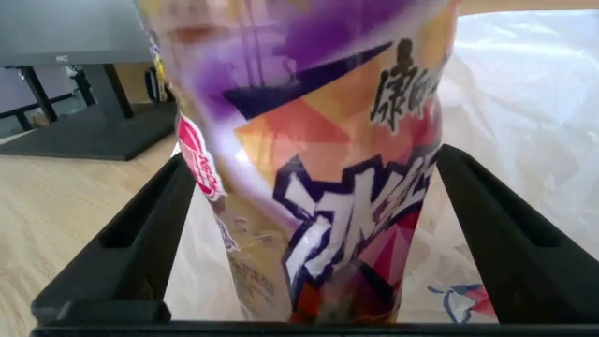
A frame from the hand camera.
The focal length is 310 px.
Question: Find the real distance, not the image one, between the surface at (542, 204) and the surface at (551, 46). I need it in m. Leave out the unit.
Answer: 0.090

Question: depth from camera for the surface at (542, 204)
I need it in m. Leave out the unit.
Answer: 0.179

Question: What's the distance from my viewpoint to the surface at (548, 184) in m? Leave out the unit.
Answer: 0.167

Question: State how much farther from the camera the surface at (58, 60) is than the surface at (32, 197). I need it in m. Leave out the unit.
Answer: 0.104

